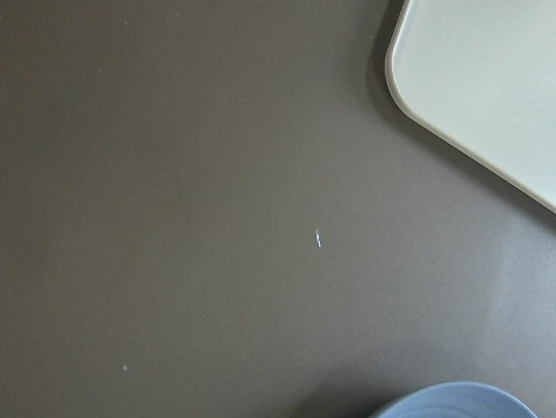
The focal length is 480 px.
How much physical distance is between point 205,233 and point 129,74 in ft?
0.31

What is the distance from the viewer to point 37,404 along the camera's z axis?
0.22 meters

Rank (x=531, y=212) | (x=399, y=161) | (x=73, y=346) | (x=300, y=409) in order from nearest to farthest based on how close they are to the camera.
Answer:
(x=73, y=346)
(x=300, y=409)
(x=399, y=161)
(x=531, y=212)

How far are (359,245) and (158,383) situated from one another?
0.14 m

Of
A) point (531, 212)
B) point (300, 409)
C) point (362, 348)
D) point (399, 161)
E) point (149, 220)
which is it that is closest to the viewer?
point (149, 220)

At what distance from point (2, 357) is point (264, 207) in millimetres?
152

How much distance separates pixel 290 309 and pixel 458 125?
0.18 metres

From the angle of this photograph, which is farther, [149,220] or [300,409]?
[300,409]

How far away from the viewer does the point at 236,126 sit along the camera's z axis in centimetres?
28.1

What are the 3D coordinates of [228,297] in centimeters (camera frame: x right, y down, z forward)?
(-2.8, 5.0, 26.7)

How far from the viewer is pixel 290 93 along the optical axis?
0.980ft

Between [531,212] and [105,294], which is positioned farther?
[531,212]

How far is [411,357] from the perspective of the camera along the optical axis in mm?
312

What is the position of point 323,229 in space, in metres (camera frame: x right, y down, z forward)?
(0.028, 0.013, 0.297)

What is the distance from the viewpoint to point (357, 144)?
31.5 cm

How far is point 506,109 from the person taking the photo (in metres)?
0.37

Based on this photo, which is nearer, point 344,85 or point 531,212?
point 344,85

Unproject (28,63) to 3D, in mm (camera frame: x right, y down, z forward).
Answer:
(-125, -73, 240)

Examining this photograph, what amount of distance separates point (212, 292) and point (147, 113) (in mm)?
104

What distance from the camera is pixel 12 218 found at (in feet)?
0.75

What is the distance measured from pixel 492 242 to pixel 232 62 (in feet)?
0.75

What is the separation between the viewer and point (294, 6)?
30.8 centimetres

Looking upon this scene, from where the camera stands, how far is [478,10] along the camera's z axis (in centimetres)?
37.1
